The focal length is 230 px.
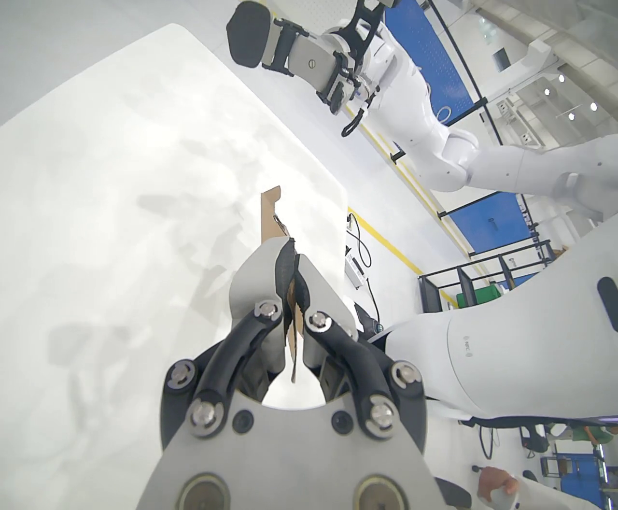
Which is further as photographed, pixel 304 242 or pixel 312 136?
pixel 312 136

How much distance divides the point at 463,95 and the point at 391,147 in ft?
3.144

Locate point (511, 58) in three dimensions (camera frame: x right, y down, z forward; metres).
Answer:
(3.708, -3.450, 3.495)

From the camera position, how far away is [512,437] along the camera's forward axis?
9.310 ft

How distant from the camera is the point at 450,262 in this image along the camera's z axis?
11.017 feet

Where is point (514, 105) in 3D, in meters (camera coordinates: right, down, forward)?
(3.808, -2.675, 3.657)

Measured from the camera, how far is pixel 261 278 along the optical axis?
103 millimetres

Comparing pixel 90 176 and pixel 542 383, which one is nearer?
pixel 90 176

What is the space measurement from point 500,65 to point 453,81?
276.6cm

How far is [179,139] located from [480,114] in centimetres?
354.4

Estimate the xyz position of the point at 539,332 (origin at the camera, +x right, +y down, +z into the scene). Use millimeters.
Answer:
(367, 110, 321)

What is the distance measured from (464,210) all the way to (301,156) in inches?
157.43

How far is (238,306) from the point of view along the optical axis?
3.89 inches

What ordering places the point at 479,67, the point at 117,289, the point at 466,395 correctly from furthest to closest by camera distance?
the point at 479,67 → the point at 466,395 → the point at 117,289

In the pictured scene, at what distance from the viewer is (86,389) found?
20.7 cm

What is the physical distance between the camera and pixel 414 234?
9.069 feet

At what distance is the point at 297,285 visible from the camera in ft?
0.368

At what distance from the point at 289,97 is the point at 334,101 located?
212.0cm

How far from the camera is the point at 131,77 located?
341mm

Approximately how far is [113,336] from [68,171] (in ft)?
0.654

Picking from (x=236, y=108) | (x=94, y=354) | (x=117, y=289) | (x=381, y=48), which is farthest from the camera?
(x=236, y=108)

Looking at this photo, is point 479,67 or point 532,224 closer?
point 532,224

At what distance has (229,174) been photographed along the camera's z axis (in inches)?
16.63
